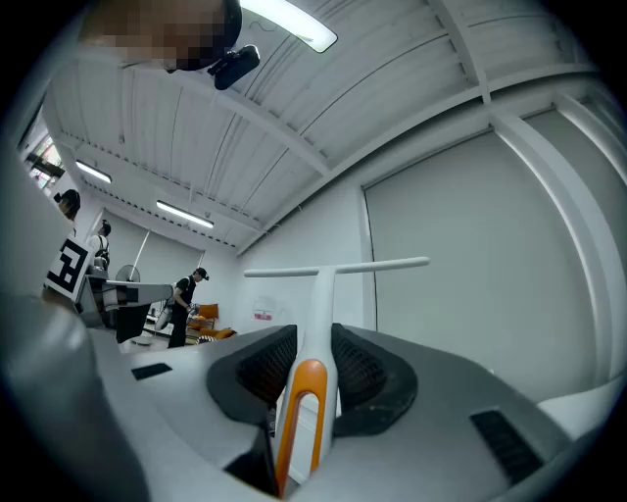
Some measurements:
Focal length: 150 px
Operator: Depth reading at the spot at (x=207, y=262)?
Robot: 355 cm
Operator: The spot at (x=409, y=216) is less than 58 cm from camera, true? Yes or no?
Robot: No
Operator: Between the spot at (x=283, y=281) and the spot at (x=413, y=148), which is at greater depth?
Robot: The spot at (x=283, y=281)
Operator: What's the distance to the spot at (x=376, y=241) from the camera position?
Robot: 127 cm
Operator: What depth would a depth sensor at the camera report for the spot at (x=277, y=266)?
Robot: 214 cm
